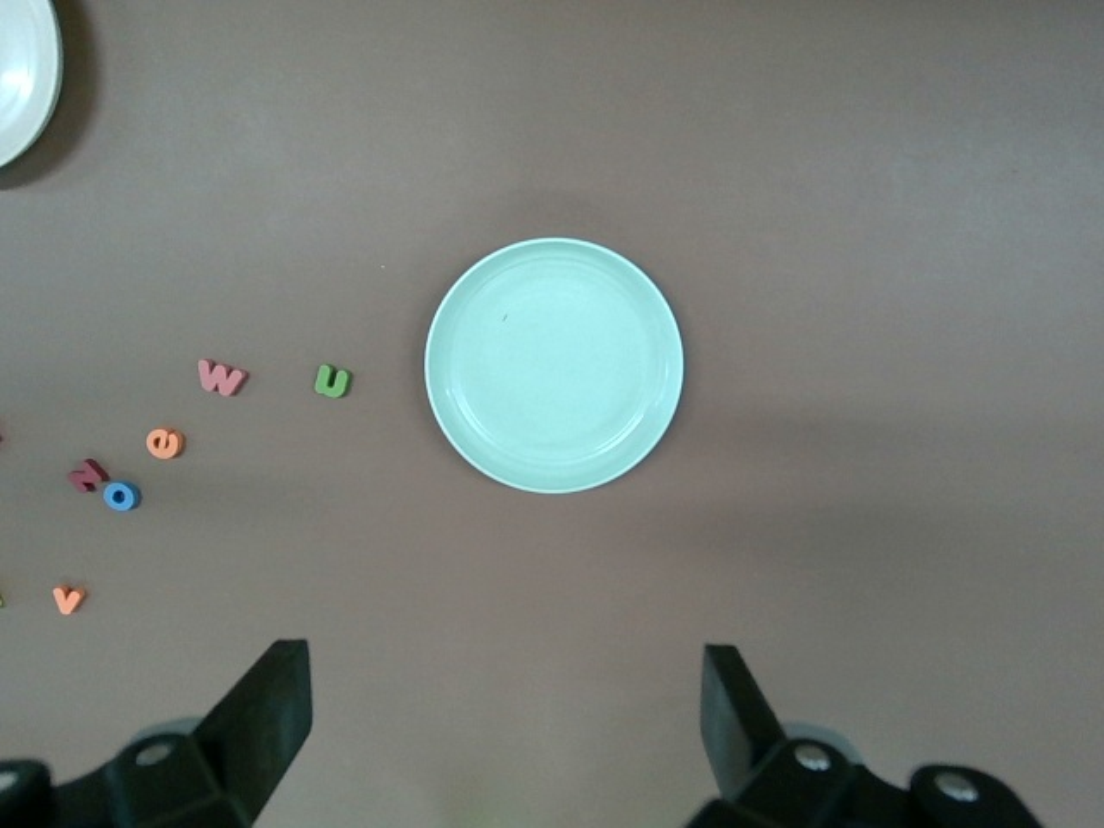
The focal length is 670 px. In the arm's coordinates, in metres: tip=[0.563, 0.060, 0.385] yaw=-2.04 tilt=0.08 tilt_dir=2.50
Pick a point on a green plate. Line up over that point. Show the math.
Green plate: pixel (552, 363)
Going straight down, the gripper lands at: (544, 397)
Gap right in the image ≈ 0.007 m
Gap up in the image ≈ 0.028 m
Image right, in the arm's axes = (cos(yaw), sin(yaw)) = (cos(-2.04), sin(-2.04)) = (-0.452, -0.892)
Image up, in the arm's axes = (-sin(yaw), cos(yaw)) = (0.892, -0.452)
Move = gap right · image right + gap up · image up = 0.007 · (-0.452, -0.892) + 0.028 · (0.892, -0.452) = (0.022, -0.019) m
Target = tip + move = (0.563, 0.060) + (0.022, -0.019) = (0.585, 0.041) m
Distance to move = √(0.022² + (-0.019)²) = 0.029 m
Lined up to begin with (within 0.02 m)? 0.029 ≥ 0.02, so no
